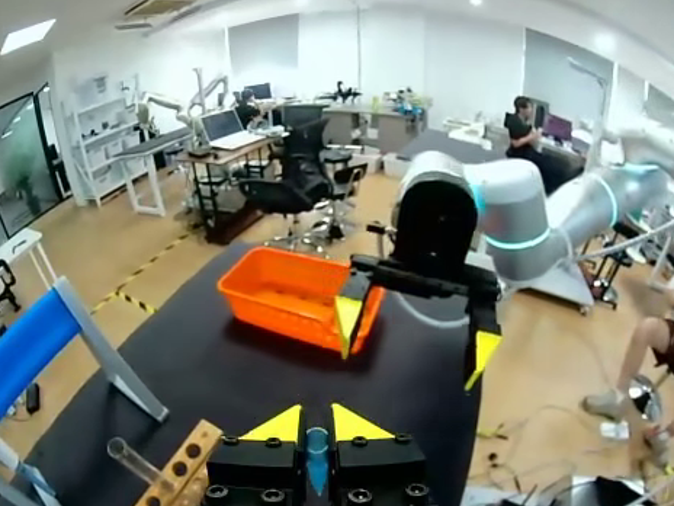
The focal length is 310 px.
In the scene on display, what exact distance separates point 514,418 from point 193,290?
1.429 metres

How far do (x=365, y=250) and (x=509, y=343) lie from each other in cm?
121.4

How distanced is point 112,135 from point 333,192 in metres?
3.740

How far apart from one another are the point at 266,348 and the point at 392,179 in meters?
3.338

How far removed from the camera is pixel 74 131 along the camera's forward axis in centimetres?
283.1

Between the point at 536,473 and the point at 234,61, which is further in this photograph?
the point at 234,61

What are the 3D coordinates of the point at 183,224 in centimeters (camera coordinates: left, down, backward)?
(143.1, -30.1, -265.8)

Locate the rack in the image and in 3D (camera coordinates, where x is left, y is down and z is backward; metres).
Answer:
[166,505], at (0.191, 0.279, -0.220)

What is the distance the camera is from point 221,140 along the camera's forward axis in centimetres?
211.1

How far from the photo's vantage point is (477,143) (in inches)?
87.69

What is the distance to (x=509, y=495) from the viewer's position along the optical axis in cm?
73.7

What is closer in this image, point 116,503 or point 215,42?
point 116,503

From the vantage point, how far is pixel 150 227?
2659mm

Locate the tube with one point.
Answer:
(314,461)

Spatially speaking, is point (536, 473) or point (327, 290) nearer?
point (327, 290)

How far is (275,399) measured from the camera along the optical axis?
0.449m

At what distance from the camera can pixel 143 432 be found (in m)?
0.366

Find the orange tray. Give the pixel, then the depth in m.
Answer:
(292, 294), 0.659 m

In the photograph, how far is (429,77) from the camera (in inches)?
161.72

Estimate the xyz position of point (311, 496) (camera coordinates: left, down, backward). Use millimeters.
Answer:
(28, 320, -316)
